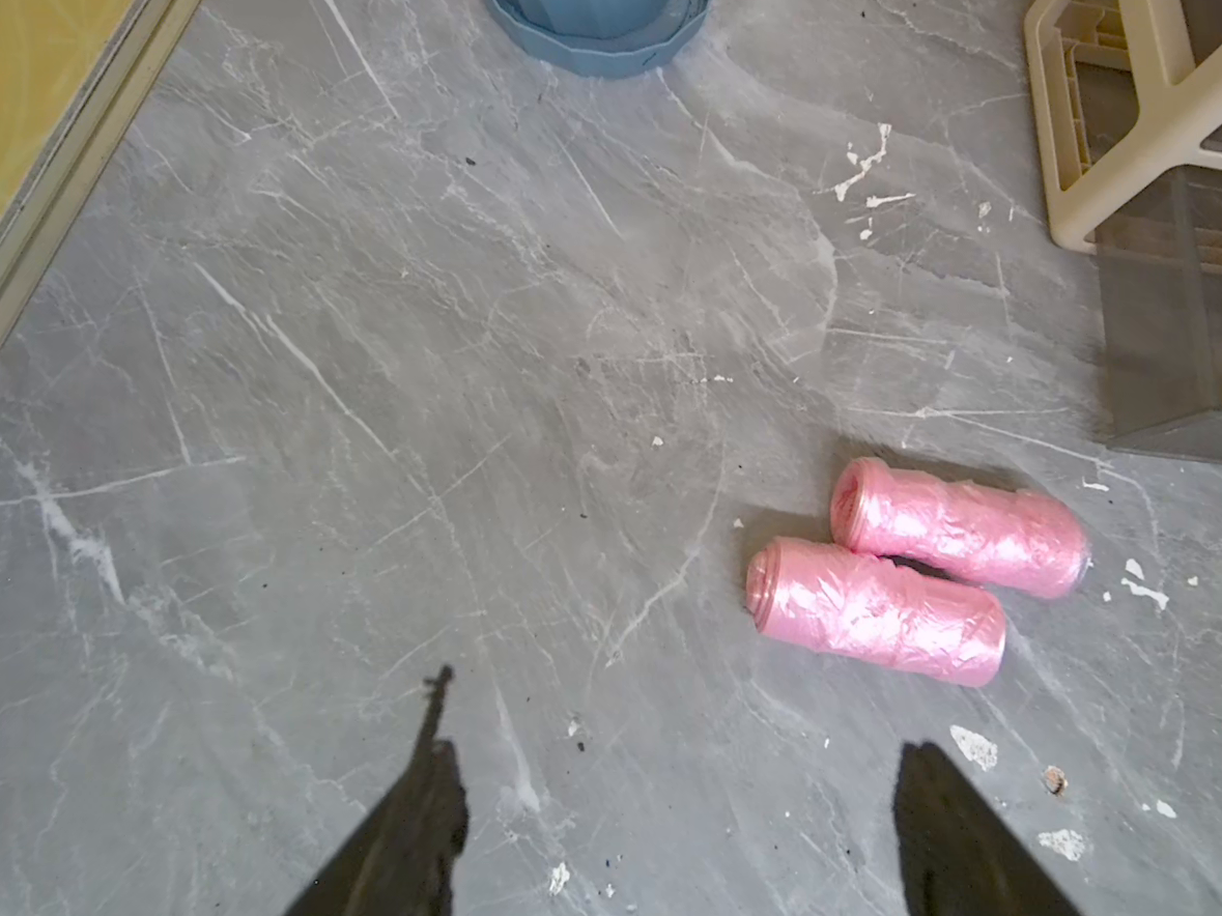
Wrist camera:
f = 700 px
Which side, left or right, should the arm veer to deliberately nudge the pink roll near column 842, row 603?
right
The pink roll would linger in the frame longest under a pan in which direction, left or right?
right
